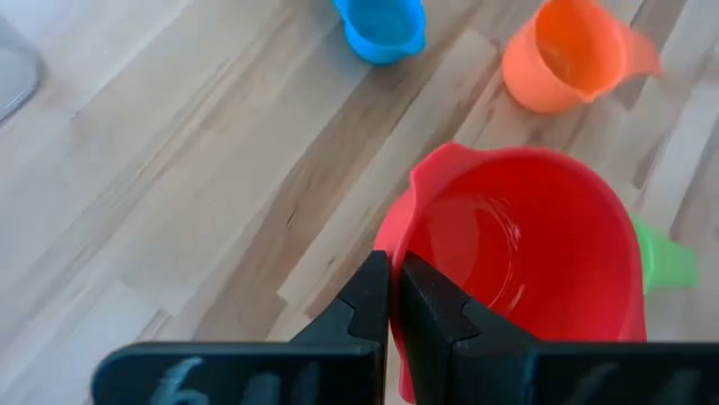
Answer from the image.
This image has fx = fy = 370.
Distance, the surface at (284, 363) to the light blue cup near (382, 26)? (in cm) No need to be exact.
31cm
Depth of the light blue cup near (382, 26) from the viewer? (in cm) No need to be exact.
30cm
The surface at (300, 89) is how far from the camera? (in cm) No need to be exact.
28cm
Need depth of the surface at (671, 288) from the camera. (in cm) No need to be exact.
33cm
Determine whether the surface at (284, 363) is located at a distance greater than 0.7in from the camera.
Yes
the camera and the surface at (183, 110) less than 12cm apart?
No
